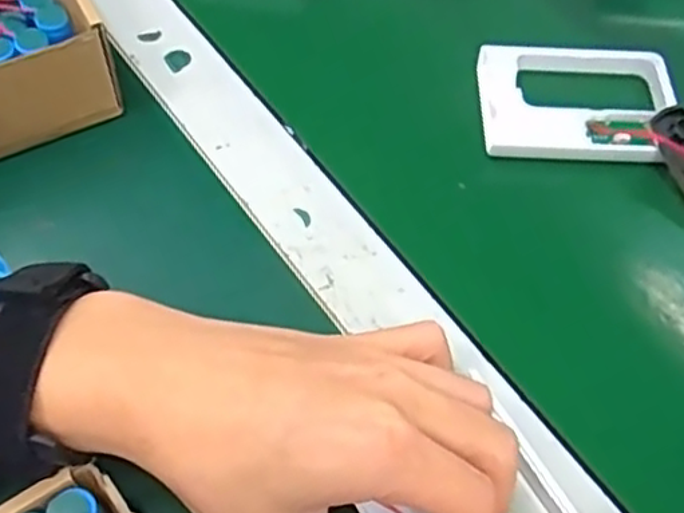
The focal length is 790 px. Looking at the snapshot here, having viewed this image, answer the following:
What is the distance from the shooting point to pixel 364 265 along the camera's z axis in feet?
1.14

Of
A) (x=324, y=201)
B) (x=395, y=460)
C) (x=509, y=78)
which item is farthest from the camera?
(x=509, y=78)

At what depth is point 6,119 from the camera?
1.148 feet

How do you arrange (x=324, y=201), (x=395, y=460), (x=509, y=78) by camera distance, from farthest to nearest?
(x=509, y=78)
(x=324, y=201)
(x=395, y=460)

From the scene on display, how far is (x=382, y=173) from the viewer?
394 millimetres

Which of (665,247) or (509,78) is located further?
(509,78)

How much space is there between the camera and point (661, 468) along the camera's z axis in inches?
13.48

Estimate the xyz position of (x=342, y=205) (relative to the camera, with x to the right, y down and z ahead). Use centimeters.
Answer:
(0.0, -2.3, 36.5)

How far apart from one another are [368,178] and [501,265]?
7.8 centimetres

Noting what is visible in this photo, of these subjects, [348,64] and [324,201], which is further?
[348,64]

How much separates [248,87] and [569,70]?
0.17 metres

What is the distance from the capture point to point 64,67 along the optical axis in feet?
1.13

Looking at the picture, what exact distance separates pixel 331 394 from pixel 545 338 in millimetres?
165

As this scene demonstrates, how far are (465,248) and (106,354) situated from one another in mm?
195

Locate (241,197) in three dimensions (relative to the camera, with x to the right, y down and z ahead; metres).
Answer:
(-0.047, -0.027, 0.365)

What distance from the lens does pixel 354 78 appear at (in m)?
0.43

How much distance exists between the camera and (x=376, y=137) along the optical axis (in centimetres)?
40.7

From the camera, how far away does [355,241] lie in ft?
1.16

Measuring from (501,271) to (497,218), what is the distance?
0.086 feet

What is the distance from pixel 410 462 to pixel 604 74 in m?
0.28

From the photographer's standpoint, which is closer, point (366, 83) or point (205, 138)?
point (205, 138)

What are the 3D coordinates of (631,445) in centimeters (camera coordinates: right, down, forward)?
(12.7, 8.3, 34.6)

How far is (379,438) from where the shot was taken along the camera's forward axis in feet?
0.71
